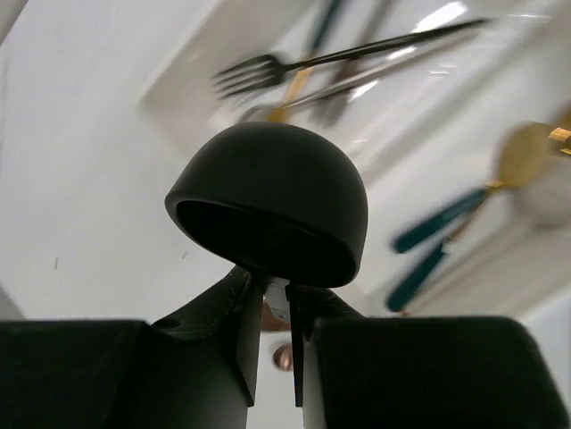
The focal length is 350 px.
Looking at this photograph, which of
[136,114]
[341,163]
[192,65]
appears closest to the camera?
[341,163]

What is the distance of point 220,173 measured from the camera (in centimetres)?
8.4

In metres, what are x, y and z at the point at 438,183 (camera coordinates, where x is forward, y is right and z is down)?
(0.287, 0.124, -0.030)

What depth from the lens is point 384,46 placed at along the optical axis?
0.278m

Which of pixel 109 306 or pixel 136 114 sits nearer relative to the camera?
pixel 136 114

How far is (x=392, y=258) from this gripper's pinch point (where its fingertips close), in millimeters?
190

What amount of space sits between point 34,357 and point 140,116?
0.368m

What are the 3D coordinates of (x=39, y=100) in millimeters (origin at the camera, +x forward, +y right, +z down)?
(387, -278, -133)

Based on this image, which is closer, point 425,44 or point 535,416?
point 535,416

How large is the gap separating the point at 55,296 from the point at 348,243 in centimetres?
46.8

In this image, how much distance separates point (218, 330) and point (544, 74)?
1.001 feet

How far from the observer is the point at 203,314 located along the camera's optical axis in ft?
0.264

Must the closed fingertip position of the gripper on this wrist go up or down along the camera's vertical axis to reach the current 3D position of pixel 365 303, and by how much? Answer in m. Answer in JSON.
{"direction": "down", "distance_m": 0.062}

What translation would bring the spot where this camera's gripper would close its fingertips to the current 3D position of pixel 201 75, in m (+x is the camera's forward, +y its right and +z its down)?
(0.115, -0.060, -0.126)

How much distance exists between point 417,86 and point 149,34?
0.258m

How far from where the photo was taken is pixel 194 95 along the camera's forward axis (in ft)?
0.921

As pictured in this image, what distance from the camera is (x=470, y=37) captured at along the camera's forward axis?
10.40 inches

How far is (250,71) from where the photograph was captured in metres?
0.296

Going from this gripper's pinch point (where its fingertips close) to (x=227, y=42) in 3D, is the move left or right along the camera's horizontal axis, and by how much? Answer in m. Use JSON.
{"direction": "left", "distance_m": 0.039}

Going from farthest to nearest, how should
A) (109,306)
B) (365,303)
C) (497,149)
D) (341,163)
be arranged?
(109,306), (365,303), (497,149), (341,163)

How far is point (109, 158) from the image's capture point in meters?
0.375

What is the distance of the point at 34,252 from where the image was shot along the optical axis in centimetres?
42.7

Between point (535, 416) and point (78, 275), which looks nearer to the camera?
point (535, 416)

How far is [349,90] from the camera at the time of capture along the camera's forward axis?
0.293 meters

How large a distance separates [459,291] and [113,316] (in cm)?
37.6

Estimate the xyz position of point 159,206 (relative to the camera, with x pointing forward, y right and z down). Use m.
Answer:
(0.368, -0.136, -0.013)

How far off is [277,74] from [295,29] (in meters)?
0.040
